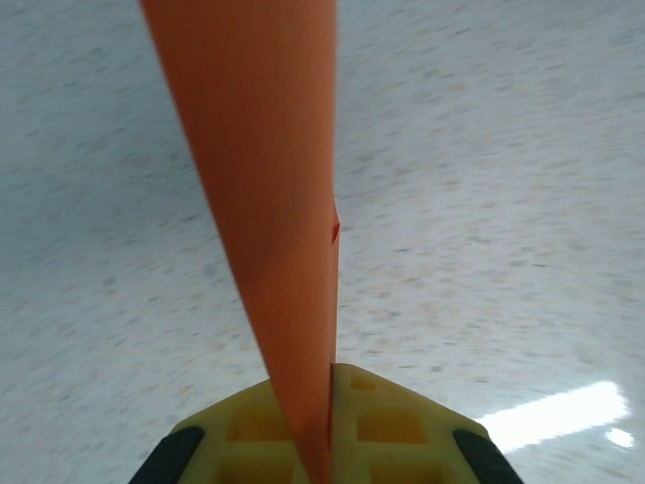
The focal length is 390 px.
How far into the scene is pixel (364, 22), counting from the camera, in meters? About 0.221 meters.
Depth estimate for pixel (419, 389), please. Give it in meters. About 0.213 meters.
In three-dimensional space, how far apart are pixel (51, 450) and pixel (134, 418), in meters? About 0.058 meters.
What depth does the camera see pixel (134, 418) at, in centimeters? About 23.2 centimeters.
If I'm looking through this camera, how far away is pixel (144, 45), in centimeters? About 23.7 centimeters.
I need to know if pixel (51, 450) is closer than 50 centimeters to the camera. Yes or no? Yes.
